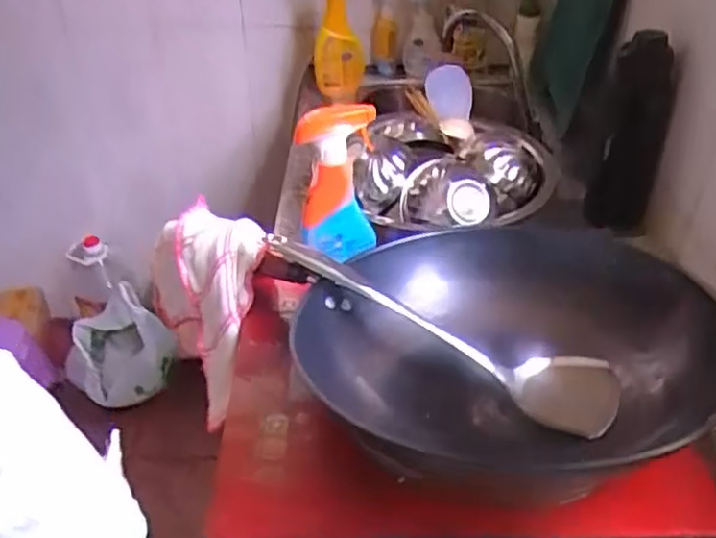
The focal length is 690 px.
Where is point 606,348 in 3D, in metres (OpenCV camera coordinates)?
(0.234, 0.075, 0.653)

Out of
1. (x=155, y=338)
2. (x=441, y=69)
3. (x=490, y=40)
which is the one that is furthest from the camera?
(x=155, y=338)

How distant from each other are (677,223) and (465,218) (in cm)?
53.4

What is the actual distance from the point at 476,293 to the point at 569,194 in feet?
1.494

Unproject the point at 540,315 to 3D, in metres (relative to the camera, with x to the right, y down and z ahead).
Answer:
(0.184, 0.047, 0.699)

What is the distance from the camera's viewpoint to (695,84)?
1.038 m

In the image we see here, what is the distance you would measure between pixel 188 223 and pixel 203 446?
103.9 cm

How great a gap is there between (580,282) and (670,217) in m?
0.639

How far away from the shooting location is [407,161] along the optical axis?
98.0 cm

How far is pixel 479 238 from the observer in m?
0.755

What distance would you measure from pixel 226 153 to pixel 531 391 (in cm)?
124.8

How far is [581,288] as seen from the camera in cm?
69.1

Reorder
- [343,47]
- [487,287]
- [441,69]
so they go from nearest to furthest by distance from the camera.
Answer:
1. [487,287]
2. [441,69]
3. [343,47]

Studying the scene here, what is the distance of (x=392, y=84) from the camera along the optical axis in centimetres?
145.9

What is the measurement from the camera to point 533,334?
693 mm

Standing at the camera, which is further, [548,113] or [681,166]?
[548,113]

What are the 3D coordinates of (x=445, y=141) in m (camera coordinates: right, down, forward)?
(0.133, -0.193, 1.052)

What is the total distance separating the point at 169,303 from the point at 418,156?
416 mm

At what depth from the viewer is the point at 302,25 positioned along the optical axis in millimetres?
1440

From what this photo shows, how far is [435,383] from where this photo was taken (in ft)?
2.143

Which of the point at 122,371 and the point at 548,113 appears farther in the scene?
the point at 122,371

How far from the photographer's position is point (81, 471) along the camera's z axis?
0.445 m
